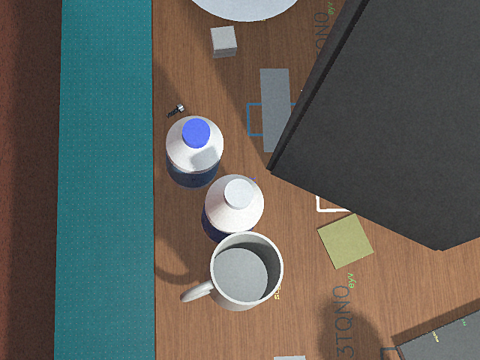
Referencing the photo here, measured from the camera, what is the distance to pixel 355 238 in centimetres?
88.1

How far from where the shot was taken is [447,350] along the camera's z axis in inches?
33.20

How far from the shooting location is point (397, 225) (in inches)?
33.91

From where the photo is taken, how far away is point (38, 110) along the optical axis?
1.511 meters

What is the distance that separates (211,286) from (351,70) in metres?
0.312

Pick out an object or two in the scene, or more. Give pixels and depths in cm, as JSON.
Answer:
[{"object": "mug", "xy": [241, 272], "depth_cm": 85.6}, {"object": "tile", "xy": [345, 241], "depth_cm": 87.9}]

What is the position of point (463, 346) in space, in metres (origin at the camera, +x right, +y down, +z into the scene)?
(0.267, 0.199, 0.846)

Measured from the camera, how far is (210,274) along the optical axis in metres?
0.757

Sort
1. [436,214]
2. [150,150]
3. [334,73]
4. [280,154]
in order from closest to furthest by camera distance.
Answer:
[334,73] → [436,214] → [280,154] → [150,150]

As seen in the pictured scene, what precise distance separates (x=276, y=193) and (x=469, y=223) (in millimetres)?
242

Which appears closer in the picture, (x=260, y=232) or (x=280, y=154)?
(x=280, y=154)

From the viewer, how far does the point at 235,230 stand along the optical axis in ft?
2.492

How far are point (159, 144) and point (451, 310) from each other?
16.38 inches

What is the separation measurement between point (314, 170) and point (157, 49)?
0.891 feet

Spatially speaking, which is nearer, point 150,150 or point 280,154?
point 280,154

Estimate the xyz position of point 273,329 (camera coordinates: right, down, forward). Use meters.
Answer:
(0.040, 0.179, 0.848)

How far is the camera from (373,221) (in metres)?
0.891

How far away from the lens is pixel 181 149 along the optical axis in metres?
0.773
